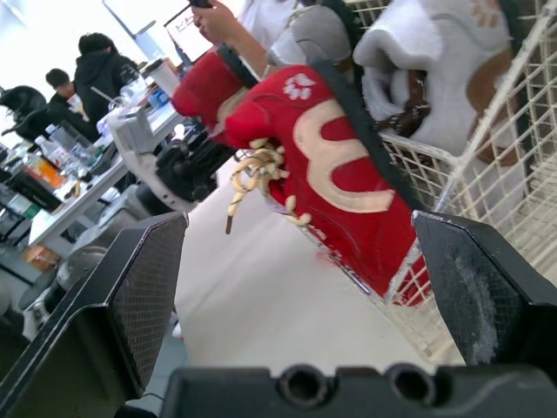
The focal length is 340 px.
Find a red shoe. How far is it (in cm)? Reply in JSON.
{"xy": [343, 189], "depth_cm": 17.7}
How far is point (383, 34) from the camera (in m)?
0.152
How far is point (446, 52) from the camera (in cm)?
14.6
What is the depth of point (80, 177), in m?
1.187
